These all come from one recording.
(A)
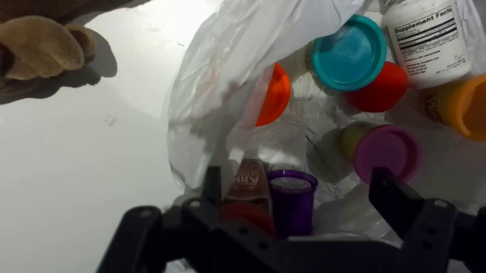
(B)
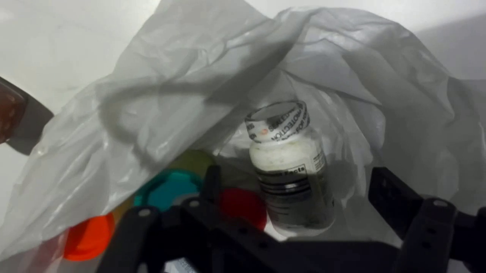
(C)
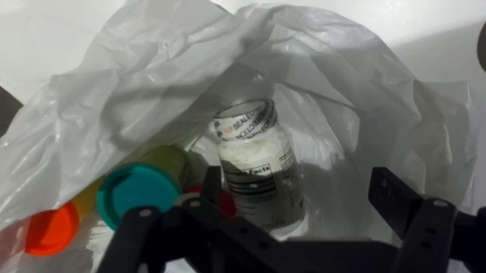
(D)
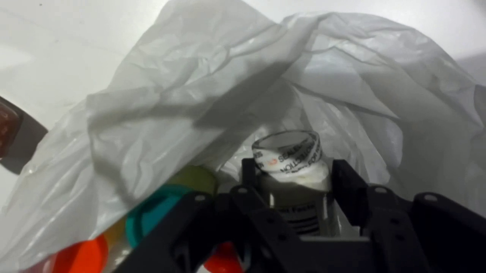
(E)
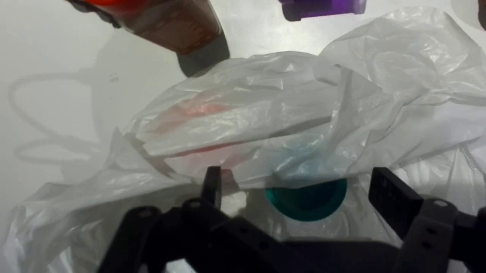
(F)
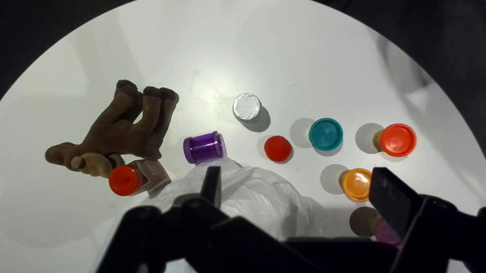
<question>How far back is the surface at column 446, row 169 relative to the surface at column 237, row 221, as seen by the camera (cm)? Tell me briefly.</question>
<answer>Roughly 36.7 centimeters.</answer>
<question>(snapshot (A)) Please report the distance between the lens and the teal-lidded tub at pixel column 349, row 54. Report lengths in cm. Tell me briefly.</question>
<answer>About 19.5 centimeters.</answer>
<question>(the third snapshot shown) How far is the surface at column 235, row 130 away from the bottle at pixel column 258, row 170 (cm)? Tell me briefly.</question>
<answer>It comes to 2.7 centimeters.</answer>
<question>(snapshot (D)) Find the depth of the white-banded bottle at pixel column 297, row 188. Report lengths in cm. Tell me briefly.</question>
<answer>Roughly 14.4 centimeters.</answer>
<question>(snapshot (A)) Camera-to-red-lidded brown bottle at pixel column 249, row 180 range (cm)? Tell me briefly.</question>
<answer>21.7 centimeters or so.</answer>
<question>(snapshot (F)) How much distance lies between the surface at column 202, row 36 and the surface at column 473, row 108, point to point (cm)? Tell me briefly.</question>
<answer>Approximately 127.0 centimeters.</answer>
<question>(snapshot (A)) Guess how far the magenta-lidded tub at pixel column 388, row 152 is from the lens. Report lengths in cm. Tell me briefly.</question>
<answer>Close to 21.7 centimeters.</answer>
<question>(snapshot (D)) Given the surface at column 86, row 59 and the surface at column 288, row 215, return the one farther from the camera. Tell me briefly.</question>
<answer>The surface at column 86, row 59 lies farther out.</answer>
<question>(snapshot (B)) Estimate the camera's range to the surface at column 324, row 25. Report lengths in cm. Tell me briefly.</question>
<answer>It's roughly 14.3 centimeters from the lens.</answer>
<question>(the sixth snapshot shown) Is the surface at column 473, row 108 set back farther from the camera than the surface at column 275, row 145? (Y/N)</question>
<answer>Y</answer>
